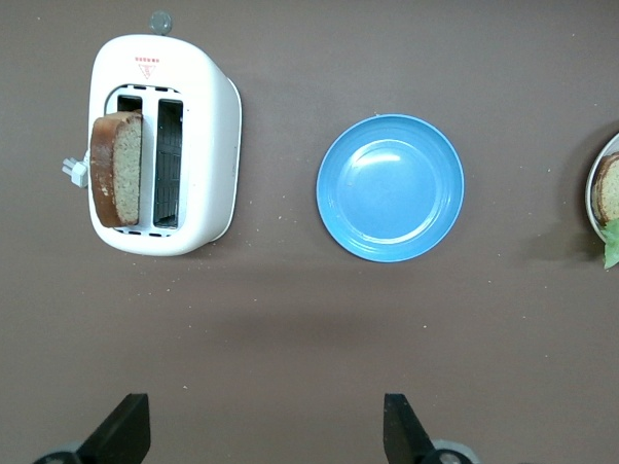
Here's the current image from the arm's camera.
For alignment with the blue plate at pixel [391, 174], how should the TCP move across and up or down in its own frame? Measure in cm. 14.5cm to the right / 13.5cm up
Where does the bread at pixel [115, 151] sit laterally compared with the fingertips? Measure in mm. 143mm to the left
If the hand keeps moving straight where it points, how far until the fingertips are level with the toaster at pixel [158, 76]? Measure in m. 0.244m
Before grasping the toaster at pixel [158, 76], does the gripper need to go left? yes
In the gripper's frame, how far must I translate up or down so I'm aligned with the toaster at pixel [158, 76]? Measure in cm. 21.4cm up
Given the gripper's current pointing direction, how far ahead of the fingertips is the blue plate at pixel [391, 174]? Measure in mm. 401mm
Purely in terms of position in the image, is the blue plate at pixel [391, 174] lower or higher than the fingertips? higher
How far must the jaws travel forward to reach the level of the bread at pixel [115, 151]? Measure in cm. 18.9cm
